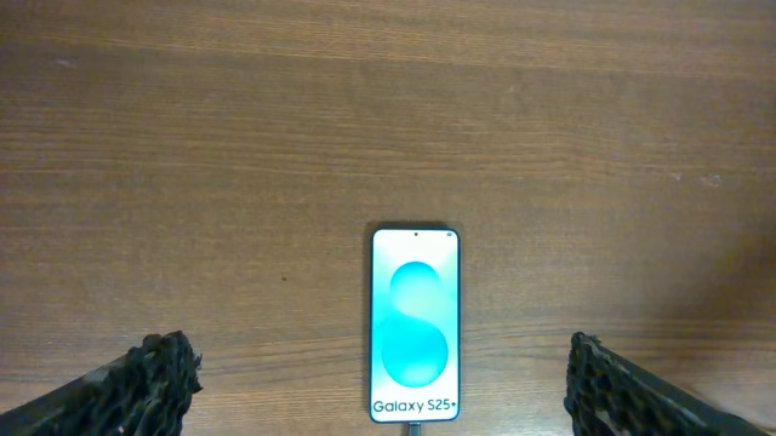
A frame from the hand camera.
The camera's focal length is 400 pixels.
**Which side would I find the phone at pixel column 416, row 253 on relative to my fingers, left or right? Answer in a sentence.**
For alignment with the phone, the direction of travel is right.

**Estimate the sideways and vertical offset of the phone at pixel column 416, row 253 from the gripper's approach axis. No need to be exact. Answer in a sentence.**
To center the phone at pixel column 416, row 253 on the tool axis, the gripper moves 23 mm right and 100 mm down.

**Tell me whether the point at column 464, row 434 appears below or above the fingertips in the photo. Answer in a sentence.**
In the photo, the point at column 464, row 434 is below the fingertips.

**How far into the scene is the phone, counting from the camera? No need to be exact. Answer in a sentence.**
Looking through the camera, the phone is about 331 mm away.

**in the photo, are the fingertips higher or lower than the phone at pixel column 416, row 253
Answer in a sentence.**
In the photo, the fingertips appear lower than the phone at pixel column 416, row 253.

